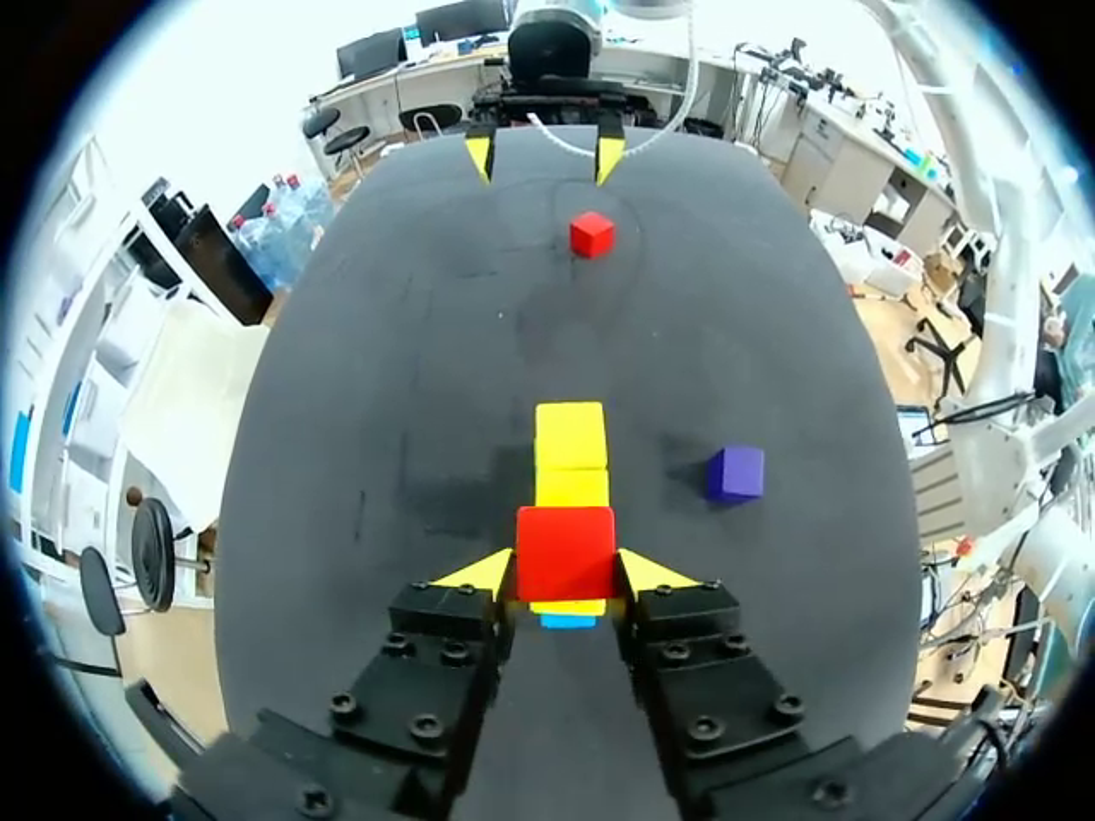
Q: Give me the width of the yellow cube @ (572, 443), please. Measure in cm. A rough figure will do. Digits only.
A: 3
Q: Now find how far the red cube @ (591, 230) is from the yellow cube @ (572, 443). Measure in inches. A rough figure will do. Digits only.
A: 9
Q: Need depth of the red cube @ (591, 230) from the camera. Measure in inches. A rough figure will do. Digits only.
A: 12
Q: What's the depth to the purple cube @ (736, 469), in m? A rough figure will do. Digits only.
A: 0.21
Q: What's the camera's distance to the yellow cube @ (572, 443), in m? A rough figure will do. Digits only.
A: 0.15
